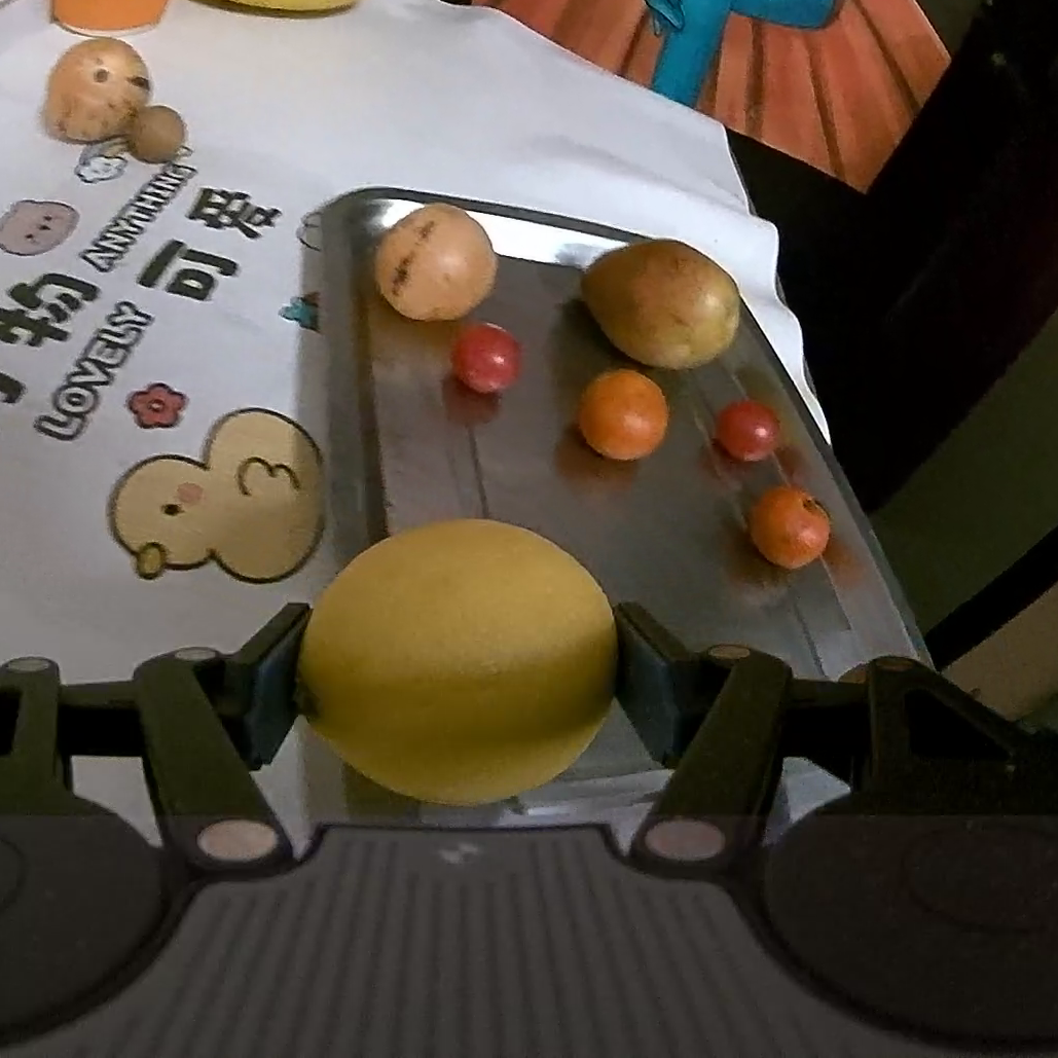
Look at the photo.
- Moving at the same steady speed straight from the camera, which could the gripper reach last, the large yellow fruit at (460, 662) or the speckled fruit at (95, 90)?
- the speckled fruit
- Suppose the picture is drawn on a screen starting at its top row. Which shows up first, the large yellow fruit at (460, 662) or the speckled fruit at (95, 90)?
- the speckled fruit
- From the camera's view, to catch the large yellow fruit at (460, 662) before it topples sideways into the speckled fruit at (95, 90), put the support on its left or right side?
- left
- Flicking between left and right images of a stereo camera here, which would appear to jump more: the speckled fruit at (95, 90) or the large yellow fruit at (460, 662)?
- the large yellow fruit
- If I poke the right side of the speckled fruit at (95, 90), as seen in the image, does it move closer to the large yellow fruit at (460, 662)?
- no
